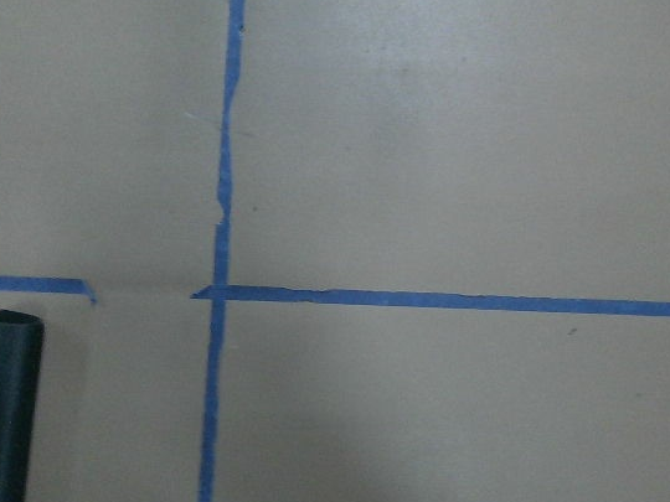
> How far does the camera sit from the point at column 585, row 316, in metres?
Approximately 0.388 metres
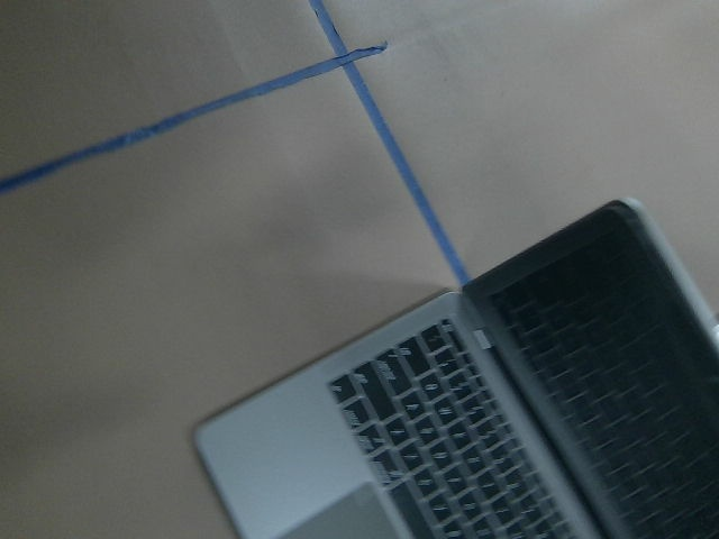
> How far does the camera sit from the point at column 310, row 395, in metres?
Approximately 0.366 metres
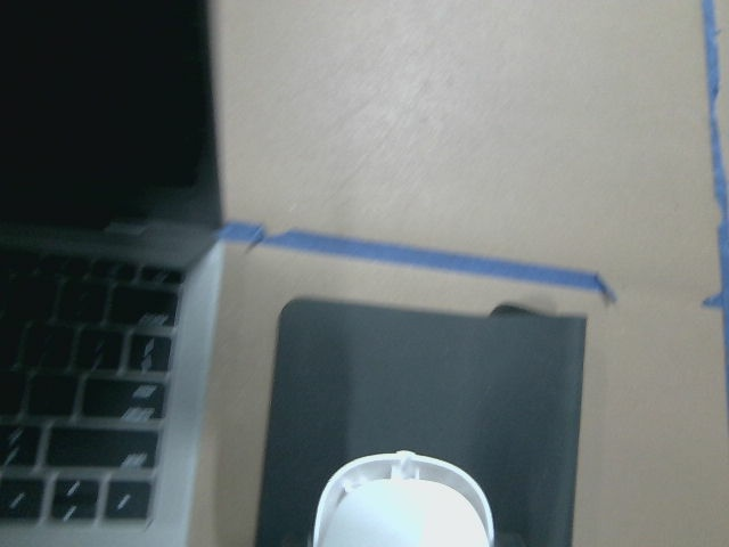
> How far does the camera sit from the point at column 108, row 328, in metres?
Approximately 0.218 metres
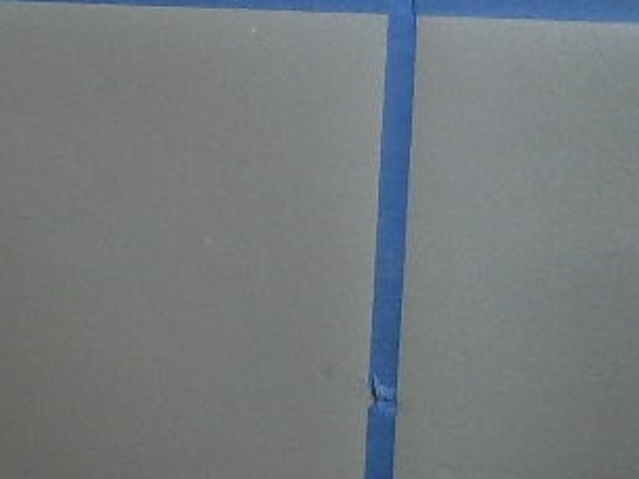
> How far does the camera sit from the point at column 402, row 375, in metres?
Approximately 0.342 metres
